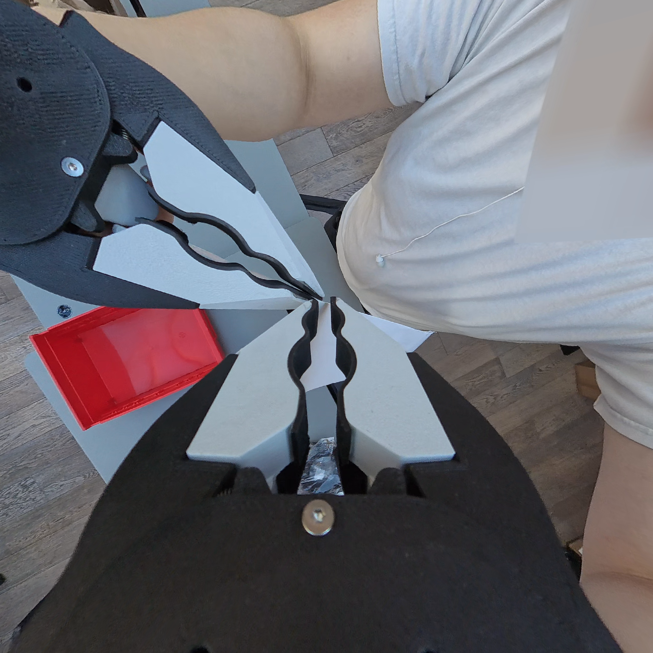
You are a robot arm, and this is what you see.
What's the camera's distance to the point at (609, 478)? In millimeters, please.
261 mm.
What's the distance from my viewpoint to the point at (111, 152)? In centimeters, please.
I'd say 10.0 cm.
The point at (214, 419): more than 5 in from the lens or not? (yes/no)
No.
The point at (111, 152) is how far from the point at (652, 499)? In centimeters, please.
About 42.0 cm.
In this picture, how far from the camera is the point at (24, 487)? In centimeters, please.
143.1 cm or so.
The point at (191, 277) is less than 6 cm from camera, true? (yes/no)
No.
